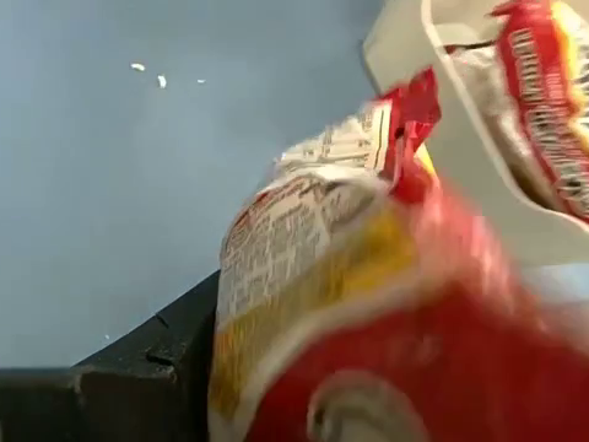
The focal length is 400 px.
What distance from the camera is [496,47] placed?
20.2 cm

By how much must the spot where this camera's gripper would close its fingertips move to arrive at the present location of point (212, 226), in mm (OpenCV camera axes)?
(-48, -15, 87)

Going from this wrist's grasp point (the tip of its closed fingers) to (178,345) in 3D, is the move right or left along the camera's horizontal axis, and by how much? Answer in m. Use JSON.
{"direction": "left", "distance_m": 0.027}

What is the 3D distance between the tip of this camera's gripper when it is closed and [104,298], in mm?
107

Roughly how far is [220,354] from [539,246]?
0.182 m

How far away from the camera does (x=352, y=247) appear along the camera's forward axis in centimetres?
6.4

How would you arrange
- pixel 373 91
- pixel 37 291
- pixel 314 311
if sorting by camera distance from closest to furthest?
pixel 314 311 → pixel 37 291 → pixel 373 91

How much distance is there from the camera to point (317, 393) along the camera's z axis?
0.200 ft

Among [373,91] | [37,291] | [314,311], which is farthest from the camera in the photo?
[373,91]

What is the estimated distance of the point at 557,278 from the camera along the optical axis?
0.845 feet

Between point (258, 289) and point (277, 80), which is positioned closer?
point (258, 289)

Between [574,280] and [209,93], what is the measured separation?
256mm

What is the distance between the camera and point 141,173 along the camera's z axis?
7.48 inches

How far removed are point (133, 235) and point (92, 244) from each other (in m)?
0.017

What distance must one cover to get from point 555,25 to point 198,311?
209 mm

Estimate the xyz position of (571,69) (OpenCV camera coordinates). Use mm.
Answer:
(131, -72, 192)

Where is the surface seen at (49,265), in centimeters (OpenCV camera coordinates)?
(-10.2, 1.9, 16.4)

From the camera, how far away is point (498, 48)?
201 mm

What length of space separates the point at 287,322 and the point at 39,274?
0.142 metres

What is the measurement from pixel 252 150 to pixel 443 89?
0.103 meters

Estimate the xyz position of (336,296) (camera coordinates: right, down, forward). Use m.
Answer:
(0.006, 0.012, 0.062)

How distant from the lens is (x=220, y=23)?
0.235 metres

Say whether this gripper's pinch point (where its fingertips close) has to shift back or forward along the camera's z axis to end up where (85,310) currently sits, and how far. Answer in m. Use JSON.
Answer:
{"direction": "forward", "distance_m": 0.054}

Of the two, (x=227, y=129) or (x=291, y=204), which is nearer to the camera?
(x=291, y=204)

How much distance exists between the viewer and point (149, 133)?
19.7 centimetres

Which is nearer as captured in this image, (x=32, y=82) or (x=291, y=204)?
(x=291, y=204)

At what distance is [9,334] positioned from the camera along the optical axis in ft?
0.497
